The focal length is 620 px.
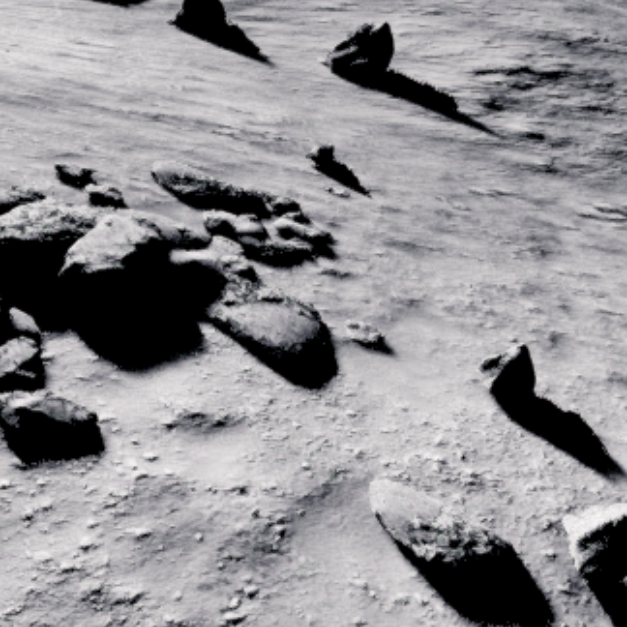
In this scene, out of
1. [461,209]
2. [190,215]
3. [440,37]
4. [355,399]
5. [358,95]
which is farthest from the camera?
[440,37]

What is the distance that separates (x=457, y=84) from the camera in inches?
1043

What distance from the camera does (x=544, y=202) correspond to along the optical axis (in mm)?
16177

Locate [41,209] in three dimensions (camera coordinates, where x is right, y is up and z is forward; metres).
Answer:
(-3.19, 1.24, 7.23)

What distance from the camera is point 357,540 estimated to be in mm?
4512

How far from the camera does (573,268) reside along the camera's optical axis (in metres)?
12.4

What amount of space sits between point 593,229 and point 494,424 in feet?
34.3

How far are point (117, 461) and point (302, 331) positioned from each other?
106 inches

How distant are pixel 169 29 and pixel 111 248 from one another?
24738 millimetres

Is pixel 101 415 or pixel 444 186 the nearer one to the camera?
pixel 101 415

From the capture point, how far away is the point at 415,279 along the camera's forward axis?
9689 mm

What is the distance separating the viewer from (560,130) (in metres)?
23.2

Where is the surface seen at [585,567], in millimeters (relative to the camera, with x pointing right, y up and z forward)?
(1994, -1841, 4668)

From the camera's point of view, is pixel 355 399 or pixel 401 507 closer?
pixel 401 507

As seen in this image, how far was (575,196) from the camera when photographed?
56.4 ft

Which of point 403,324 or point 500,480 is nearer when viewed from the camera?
point 500,480

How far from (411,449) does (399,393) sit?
37.2 inches

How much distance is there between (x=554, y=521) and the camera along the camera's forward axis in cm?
536

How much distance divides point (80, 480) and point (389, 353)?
3.99 m

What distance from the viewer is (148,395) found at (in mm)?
5318

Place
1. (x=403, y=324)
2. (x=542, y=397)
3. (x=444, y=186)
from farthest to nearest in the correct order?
(x=444, y=186) > (x=403, y=324) > (x=542, y=397)

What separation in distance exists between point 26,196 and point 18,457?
15.2 feet

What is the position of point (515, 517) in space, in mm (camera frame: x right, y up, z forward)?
(1677, -1666, 5248)
